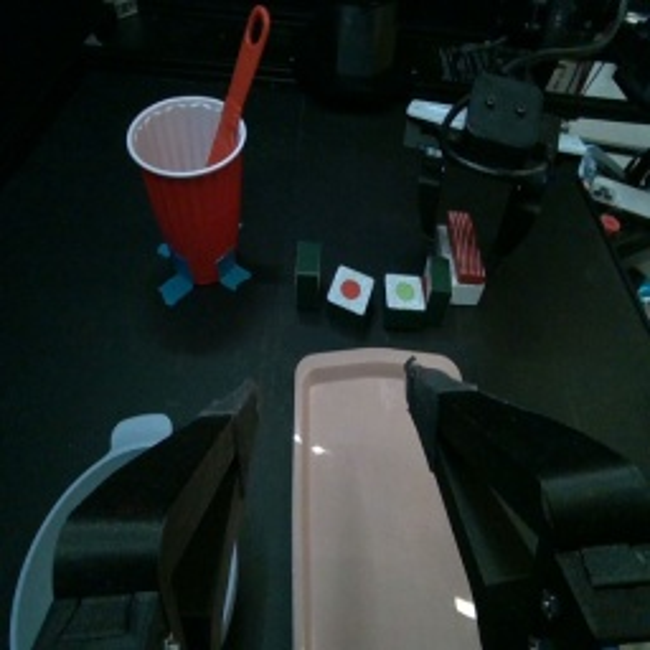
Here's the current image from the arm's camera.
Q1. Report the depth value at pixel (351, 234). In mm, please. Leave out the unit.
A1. 453

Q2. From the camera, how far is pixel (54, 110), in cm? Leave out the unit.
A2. 54.2

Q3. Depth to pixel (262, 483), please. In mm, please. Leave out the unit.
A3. 306

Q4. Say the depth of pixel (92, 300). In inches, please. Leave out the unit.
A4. 15.1

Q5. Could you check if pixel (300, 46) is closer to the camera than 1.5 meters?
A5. yes

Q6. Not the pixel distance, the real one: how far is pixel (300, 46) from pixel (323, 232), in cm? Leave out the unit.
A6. 33.8

